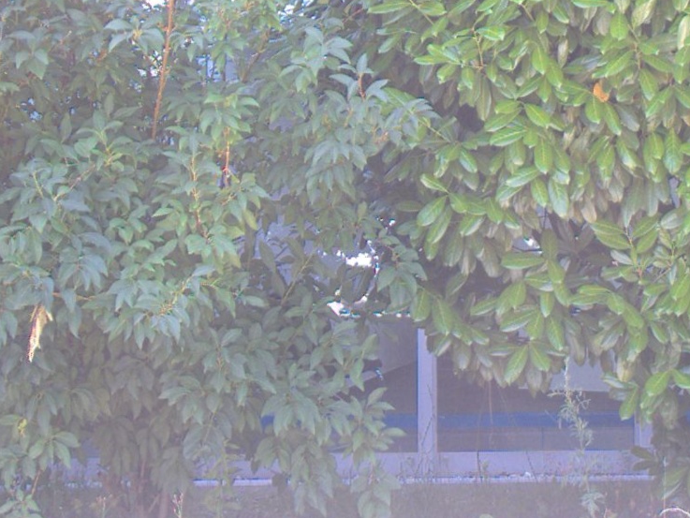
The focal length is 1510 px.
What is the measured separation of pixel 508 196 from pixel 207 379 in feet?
3.27

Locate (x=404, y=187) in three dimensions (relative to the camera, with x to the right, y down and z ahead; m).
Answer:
(0.19, -0.22, 4.88)

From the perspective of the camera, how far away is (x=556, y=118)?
421cm

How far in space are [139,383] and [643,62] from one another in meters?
1.61

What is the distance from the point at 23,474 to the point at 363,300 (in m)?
1.22

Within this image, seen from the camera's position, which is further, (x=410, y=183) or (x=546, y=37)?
(x=410, y=183)

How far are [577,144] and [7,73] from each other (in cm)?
158

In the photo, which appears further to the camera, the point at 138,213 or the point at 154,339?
the point at 138,213

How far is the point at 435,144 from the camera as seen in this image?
14.2 ft

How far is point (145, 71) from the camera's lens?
4.38 metres

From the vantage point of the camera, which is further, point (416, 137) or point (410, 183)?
point (410, 183)

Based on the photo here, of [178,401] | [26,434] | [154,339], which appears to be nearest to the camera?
[154,339]

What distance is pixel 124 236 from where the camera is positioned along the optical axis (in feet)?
13.3

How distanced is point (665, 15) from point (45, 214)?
1.73 meters

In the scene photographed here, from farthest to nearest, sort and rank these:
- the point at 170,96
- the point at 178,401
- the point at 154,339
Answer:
1. the point at 178,401
2. the point at 170,96
3. the point at 154,339

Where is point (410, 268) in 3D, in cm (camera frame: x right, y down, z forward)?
(22, 3, 505)

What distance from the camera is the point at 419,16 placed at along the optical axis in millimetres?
4393

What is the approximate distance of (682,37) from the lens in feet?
13.2

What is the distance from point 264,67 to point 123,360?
0.91m

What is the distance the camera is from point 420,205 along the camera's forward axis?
469 centimetres

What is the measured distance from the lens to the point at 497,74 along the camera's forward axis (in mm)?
4248

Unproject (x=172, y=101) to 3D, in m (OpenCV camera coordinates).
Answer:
(-0.49, -0.43, 4.33)

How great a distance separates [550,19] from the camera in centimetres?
411
